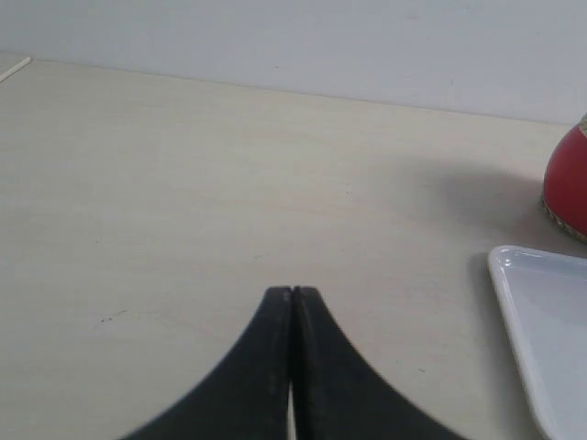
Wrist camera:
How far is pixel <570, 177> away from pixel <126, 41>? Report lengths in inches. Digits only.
22.5
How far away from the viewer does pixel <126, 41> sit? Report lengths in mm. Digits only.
637
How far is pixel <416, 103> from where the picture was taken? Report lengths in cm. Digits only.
67.1
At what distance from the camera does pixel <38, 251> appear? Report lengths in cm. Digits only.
35.7
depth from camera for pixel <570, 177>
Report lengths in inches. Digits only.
17.1
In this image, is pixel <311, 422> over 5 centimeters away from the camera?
Yep
